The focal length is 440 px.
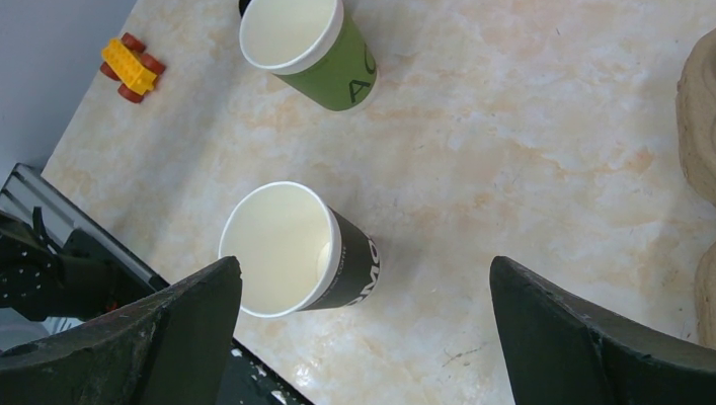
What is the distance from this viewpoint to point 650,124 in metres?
0.301

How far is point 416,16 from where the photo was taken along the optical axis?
41.6 cm

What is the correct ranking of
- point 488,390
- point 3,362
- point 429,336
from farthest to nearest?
point 429,336 → point 488,390 → point 3,362

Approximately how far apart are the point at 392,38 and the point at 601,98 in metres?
0.198

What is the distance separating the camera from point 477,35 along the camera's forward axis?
382 mm

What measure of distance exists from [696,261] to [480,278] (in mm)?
138

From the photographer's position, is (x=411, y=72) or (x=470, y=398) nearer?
(x=470, y=398)

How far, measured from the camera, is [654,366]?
62 mm

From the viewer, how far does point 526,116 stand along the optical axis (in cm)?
34.3

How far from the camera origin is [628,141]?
304mm

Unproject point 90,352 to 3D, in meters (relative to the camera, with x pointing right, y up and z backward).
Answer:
(-0.043, -0.024, -0.072)

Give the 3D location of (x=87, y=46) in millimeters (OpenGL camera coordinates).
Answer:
(-406, 235, -671)

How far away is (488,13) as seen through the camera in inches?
15.05

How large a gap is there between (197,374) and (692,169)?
0.260 meters

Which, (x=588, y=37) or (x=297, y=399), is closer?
(x=588, y=37)

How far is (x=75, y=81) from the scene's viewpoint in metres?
0.677

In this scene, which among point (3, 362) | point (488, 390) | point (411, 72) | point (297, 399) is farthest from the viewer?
point (411, 72)

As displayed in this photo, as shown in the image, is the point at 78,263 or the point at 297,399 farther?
the point at 78,263

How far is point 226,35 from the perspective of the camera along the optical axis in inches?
21.01

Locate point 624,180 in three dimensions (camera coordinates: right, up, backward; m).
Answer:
(0.188, 0.015, -0.299)

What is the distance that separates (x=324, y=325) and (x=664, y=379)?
1.091 feet

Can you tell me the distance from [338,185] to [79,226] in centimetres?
36.7

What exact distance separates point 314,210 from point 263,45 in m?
0.139
